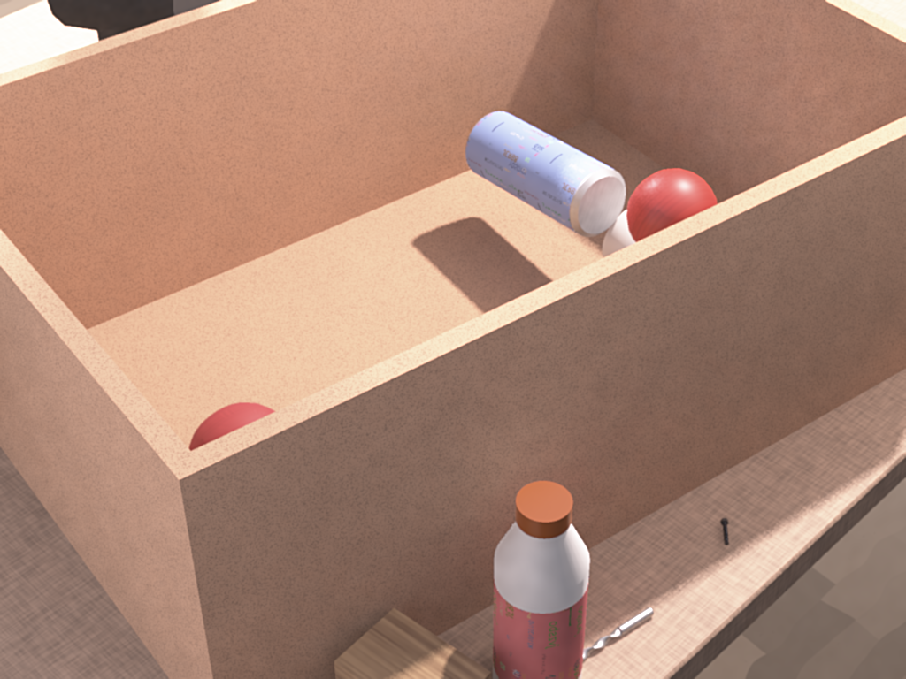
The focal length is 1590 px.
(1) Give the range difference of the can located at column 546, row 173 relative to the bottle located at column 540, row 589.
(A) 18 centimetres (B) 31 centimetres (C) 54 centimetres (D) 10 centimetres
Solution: (B) 31 centimetres
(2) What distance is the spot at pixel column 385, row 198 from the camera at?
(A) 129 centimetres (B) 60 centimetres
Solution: (A) 129 centimetres
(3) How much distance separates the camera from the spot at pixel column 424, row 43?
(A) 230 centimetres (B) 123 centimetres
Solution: (B) 123 centimetres
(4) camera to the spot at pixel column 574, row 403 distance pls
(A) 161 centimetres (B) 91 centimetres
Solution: (B) 91 centimetres
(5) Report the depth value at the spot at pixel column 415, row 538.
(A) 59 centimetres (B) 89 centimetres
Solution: (B) 89 centimetres
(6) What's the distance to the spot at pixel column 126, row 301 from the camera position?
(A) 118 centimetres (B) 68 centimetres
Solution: (A) 118 centimetres
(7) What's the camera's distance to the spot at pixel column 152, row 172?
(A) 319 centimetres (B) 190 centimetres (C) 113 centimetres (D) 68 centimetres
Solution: (C) 113 centimetres
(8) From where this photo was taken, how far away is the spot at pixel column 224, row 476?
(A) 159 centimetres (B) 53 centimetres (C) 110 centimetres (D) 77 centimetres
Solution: (D) 77 centimetres
